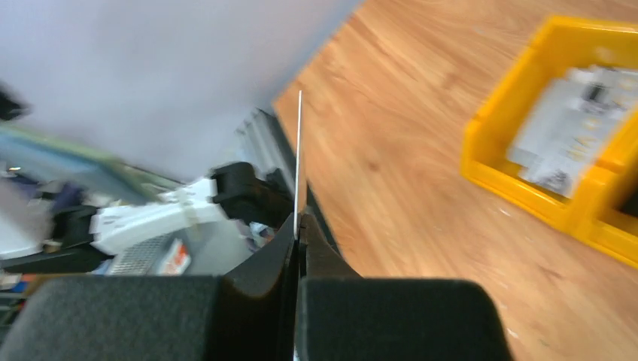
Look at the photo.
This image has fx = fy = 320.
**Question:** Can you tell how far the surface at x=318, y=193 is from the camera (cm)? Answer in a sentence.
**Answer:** The image puts the surface at x=318, y=193 at a depth of 56.6 centimetres.

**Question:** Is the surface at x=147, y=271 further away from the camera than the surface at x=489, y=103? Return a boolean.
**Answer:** true

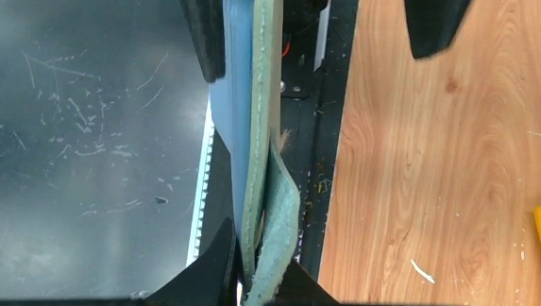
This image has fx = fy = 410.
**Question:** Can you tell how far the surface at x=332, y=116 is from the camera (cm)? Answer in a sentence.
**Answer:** The image puts the surface at x=332, y=116 at a depth of 47.9 centimetres.

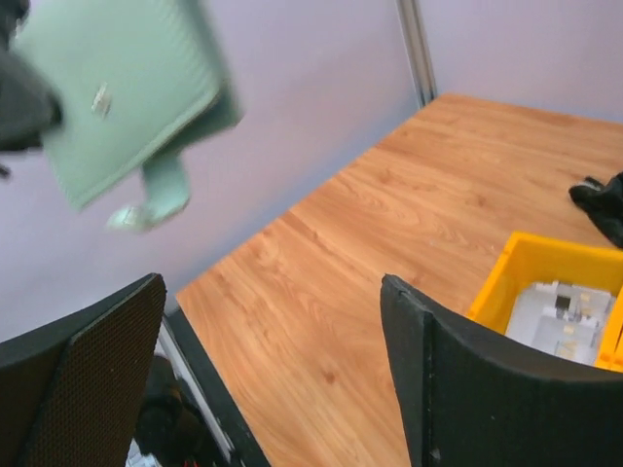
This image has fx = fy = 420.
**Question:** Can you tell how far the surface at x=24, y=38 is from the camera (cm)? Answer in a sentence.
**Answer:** The image puts the surface at x=24, y=38 at a depth of 16.4 centimetres.

